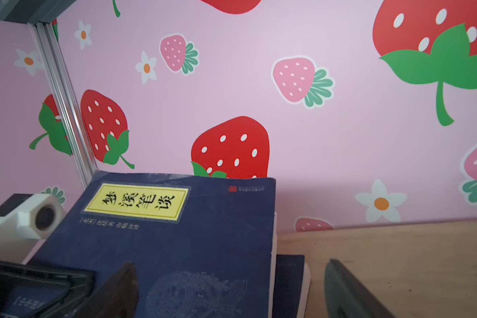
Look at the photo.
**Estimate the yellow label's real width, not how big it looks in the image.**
29mm

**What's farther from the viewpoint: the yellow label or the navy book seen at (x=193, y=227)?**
the yellow label

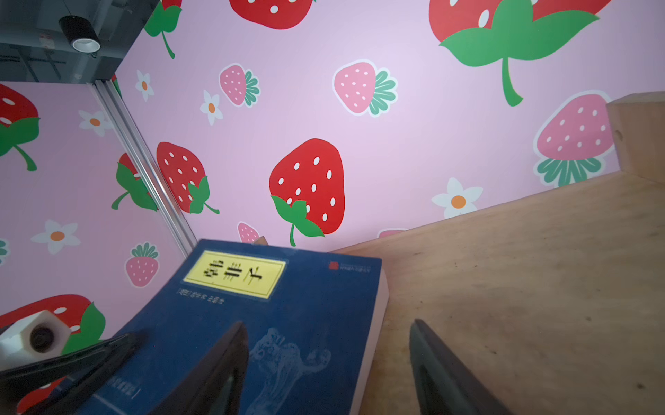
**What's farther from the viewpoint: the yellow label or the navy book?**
the yellow label

